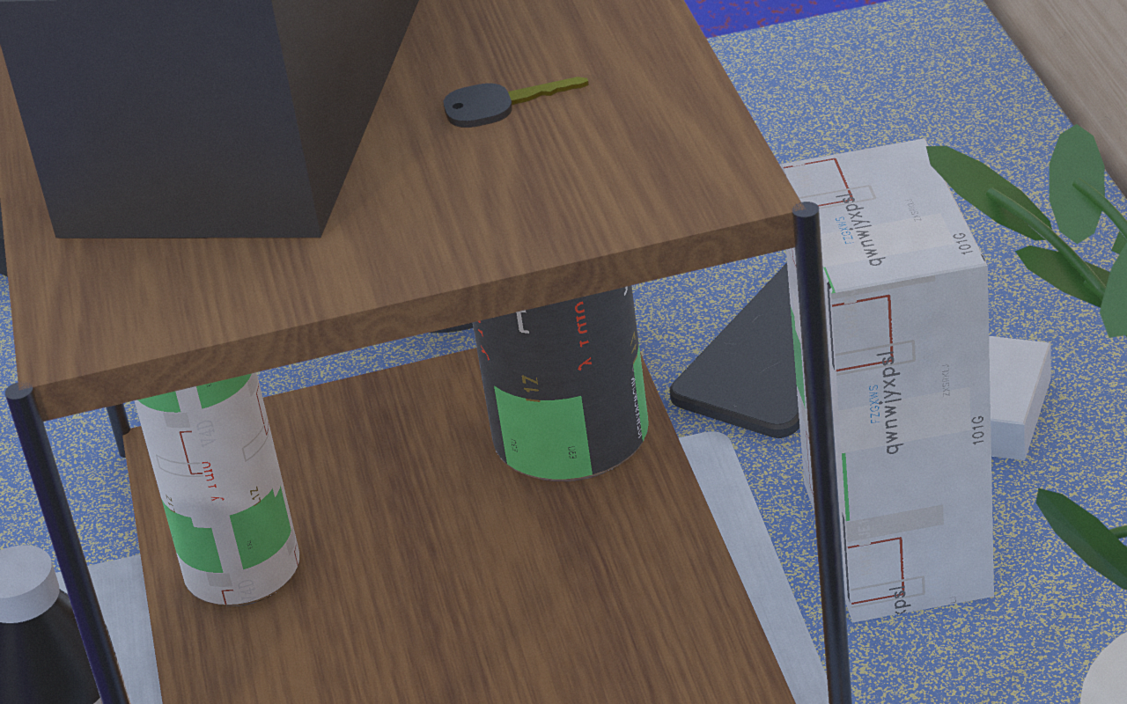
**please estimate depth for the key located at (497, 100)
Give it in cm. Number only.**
88.6

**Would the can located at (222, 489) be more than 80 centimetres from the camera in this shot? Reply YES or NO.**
YES

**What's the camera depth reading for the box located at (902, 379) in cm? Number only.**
102.1

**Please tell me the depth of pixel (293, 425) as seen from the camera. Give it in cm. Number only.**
123.2

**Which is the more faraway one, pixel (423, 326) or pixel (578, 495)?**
pixel (578, 495)

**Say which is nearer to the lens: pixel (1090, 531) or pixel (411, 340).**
pixel (1090, 531)

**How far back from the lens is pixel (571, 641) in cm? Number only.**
108.8

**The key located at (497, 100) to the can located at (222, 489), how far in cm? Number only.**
27.7

